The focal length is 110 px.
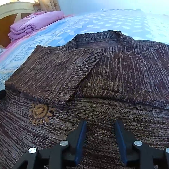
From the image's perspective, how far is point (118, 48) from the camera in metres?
0.22

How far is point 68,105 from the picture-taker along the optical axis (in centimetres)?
14.6

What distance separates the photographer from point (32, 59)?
288 mm

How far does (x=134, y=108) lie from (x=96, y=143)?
0.201 ft

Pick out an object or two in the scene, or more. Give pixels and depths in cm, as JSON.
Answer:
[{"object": "brown striped knit sweater", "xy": [133, 83], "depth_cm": 14.0}]

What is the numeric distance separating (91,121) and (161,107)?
8.9 cm

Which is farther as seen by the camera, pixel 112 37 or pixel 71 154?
pixel 112 37

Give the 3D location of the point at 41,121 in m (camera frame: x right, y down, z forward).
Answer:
(-0.063, 0.051, 0.139)

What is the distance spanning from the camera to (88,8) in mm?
1761

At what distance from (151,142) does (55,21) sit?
127.8cm

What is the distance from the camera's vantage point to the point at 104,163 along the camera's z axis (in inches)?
3.23

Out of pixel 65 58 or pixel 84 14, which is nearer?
pixel 65 58

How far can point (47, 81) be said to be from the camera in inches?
7.85

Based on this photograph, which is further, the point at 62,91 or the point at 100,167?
the point at 62,91

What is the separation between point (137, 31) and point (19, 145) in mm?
425

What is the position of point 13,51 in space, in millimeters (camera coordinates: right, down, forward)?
(-461, -222, 551)

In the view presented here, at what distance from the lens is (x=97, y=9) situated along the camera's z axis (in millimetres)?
1730

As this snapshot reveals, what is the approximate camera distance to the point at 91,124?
0.12 meters
